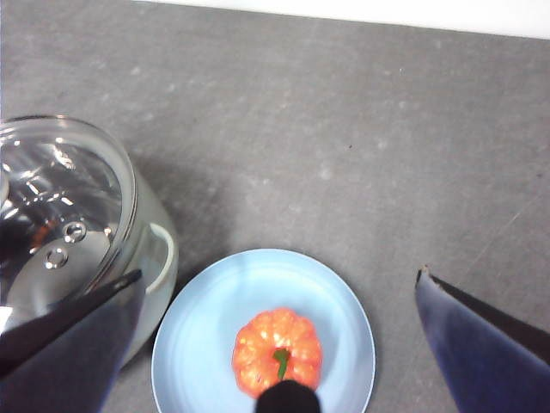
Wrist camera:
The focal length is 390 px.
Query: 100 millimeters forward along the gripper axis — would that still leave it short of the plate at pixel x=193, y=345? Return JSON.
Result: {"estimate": true}
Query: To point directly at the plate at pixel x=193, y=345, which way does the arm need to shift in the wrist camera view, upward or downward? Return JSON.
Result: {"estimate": "down"}
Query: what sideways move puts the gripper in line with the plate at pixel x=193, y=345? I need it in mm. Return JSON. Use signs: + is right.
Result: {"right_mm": -84}
